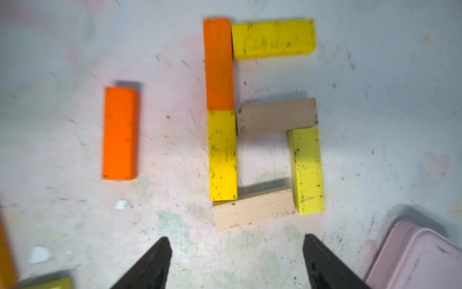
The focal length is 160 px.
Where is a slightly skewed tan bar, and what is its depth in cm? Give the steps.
Position in the image: (252, 209)
Edge pixels: (214, 217), (293, 200)
Apparent size = sqrt((293 - 214)**2 + (217 - 200)**2) = 81 px
True size ~ 8.8 cm
Depth = focal length * true size / apparent size = 160 * 8.8 / 81 = 17.4 cm
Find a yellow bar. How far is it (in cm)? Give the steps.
Position in the image: (272, 39)
Edge pixels: (232, 42), (315, 35)
Apparent size = sqrt((315 - 232)**2 + (42 - 35)**2) = 83 px
True size ~ 9.0 cm
Depth = focal length * true size / apparent size = 160 * 9.0 / 83 = 17.3 cm
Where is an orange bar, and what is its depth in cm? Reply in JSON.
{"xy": [218, 65], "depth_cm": 17.0}
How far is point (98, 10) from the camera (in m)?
0.175
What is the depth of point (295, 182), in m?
0.184
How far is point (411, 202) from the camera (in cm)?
20.4
